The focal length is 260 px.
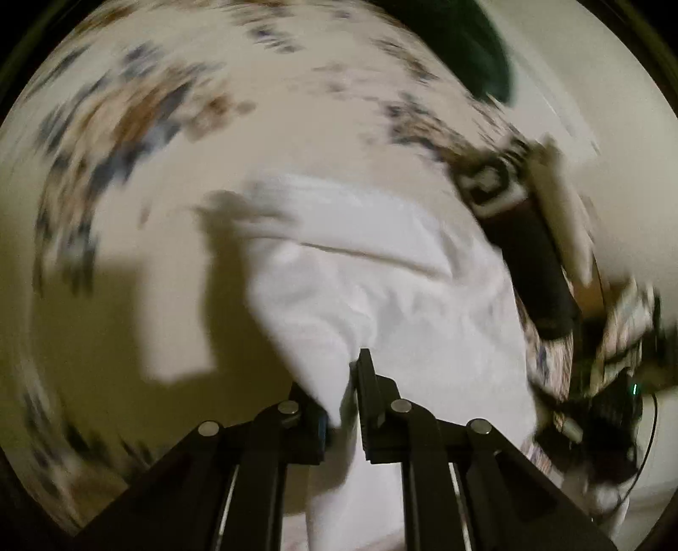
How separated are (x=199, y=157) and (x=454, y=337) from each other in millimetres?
221

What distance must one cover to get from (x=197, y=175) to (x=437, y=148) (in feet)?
0.97

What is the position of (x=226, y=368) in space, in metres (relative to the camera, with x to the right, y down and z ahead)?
(-0.059, 0.041, 0.119)

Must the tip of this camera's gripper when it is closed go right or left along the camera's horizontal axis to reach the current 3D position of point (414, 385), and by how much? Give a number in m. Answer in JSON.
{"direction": "right", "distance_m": 0.046}

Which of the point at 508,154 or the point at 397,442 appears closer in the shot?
the point at 397,442

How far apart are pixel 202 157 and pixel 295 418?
163 mm

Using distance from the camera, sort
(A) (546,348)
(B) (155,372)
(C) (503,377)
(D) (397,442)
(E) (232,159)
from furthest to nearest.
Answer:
1. (A) (546,348)
2. (C) (503,377)
3. (E) (232,159)
4. (B) (155,372)
5. (D) (397,442)

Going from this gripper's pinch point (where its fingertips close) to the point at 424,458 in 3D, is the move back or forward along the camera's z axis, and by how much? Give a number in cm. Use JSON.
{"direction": "back", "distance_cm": 7.8}

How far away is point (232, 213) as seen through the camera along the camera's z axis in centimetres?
13.6

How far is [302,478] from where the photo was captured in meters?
0.12

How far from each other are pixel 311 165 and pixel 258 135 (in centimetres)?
4.9

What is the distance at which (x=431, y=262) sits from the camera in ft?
0.59

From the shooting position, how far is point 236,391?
0.385ft

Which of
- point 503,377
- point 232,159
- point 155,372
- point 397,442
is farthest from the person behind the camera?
point 503,377

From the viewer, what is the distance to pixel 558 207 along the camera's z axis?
214 millimetres

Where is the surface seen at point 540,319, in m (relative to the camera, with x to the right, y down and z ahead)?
(0.276, 0.042, 0.281)

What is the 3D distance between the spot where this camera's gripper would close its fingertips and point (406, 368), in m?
0.05

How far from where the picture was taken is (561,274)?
0.833 feet

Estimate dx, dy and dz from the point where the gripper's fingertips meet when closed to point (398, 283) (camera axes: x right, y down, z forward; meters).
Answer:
(0.035, -0.038, 0.027)

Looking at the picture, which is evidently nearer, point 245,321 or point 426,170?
point 245,321

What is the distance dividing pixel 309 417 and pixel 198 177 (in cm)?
14.9

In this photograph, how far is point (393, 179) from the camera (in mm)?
224

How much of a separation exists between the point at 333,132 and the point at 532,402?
1.192 ft

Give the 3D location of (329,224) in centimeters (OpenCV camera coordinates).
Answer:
(-0.7, -3.6, 14.1)

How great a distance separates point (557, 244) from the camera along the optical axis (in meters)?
0.24

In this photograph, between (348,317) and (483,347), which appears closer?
(348,317)

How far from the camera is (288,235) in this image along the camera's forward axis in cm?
13.0
